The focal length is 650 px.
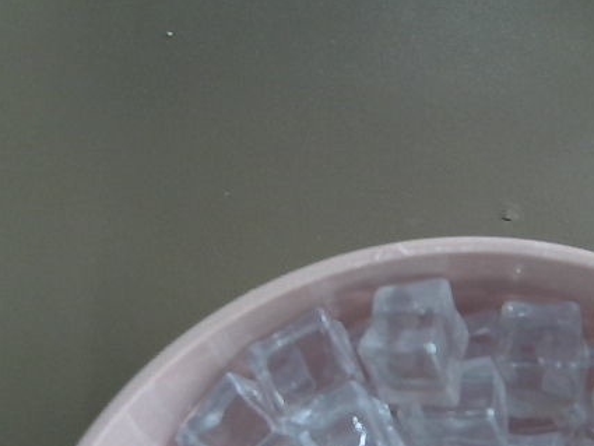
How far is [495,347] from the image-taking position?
0.16 meters

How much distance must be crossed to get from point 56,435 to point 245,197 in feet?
0.36

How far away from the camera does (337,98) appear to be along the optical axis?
241 mm

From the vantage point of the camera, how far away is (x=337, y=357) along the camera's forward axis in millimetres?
167

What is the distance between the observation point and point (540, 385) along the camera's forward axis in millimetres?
161

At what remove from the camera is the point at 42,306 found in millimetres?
240

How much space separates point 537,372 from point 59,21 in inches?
8.28

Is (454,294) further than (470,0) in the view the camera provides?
No

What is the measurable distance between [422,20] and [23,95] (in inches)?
5.96

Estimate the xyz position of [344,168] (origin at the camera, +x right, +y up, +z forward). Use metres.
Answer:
(0.017, 0.020, 0.238)

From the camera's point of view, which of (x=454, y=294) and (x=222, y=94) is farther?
(x=222, y=94)

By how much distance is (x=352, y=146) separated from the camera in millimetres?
239

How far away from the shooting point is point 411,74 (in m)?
0.24

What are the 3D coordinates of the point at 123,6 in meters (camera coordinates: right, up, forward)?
(-0.065, 0.081, 0.253)

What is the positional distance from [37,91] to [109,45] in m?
0.03

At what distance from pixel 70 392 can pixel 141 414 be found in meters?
0.09

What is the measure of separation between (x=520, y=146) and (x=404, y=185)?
45mm

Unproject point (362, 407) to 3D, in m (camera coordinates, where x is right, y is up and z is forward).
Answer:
(0.017, -0.048, 0.166)

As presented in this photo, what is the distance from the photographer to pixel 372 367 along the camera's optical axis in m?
0.17

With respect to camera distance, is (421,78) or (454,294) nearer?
(454,294)

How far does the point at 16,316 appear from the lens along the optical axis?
0.24 m
